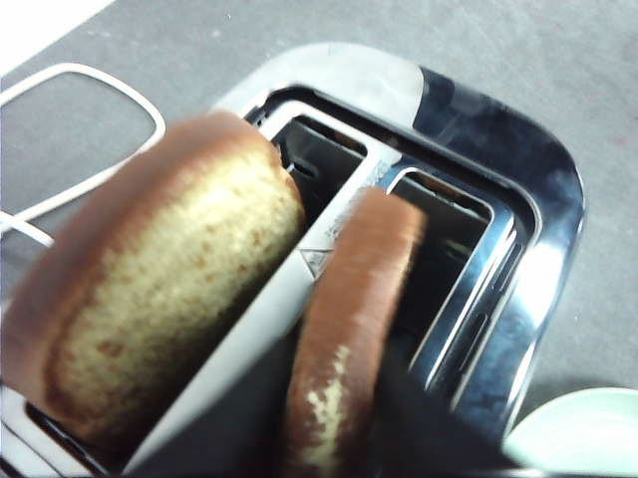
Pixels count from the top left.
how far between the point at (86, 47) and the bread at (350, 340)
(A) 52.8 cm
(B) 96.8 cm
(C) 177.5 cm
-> A
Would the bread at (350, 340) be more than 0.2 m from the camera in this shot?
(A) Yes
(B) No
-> B
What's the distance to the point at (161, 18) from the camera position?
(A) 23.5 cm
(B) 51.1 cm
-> B
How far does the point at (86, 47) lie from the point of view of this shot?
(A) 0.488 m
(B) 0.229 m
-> A
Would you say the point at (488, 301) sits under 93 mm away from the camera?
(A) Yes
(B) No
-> B
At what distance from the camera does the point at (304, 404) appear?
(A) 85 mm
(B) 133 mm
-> A
